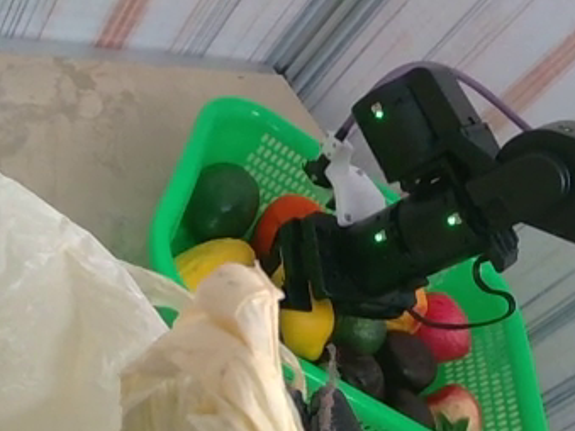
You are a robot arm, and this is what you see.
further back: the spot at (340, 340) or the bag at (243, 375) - the spot at (340, 340)
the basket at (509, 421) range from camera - 0.576 m
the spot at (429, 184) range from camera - 0.430 m
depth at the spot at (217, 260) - 0.511 m
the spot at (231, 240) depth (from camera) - 0.554 m
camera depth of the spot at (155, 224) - 0.437 m
